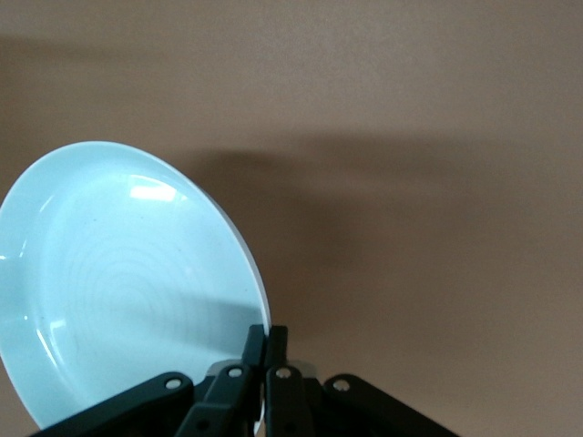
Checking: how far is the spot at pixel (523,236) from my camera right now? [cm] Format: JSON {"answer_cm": 30.2}
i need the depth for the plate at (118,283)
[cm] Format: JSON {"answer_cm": 19.4}
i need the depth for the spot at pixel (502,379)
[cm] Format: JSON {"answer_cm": 35.0}
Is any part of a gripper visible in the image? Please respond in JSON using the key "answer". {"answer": "yes"}
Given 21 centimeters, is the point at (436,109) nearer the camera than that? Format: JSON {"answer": false}
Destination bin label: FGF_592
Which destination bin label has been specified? FGF_592
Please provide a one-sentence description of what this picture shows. A black gripper holds a glossy, pale blue round dish by its edge in front of a plain brownish surface with soft shadows.
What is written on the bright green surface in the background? The background surface is brownish rather than bright green, and no writing is visible on it.
